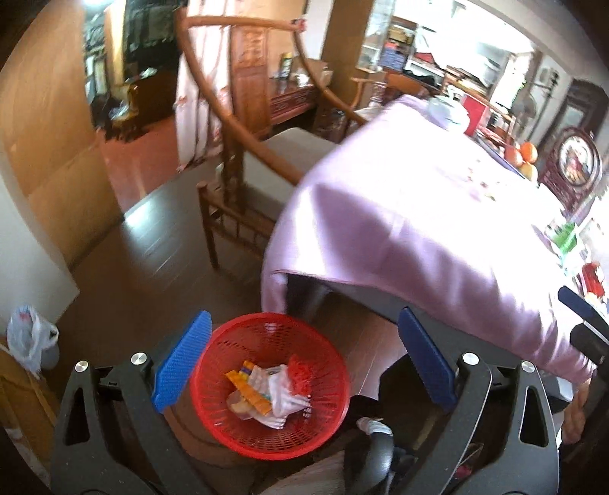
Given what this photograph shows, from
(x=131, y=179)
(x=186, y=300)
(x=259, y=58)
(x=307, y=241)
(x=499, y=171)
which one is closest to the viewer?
(x=307, y=241)

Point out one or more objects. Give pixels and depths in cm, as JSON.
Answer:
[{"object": "purple cloth", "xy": [411, 229], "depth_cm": 18.7}]

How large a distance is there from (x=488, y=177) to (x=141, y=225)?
151.9 centimetres

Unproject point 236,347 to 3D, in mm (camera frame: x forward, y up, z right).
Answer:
(329, -161, -104)

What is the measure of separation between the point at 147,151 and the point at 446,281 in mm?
2515

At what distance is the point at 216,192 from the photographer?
2.227ft

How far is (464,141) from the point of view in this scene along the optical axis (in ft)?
1.652

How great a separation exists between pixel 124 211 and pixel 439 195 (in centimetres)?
171.5

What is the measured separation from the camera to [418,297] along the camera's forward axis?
0.200 metres

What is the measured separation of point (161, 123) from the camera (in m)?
2.237

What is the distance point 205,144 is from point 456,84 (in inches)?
71.63

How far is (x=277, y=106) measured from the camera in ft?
5.216

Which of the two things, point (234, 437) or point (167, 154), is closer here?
point (234, 437)

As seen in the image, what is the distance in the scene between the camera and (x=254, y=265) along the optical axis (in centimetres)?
103.4

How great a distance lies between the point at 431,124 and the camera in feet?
1.639

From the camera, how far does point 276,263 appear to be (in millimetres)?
194

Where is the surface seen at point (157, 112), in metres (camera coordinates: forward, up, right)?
(2.270, 1.727, -1.912)

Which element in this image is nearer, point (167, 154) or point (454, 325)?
point (454, 325)
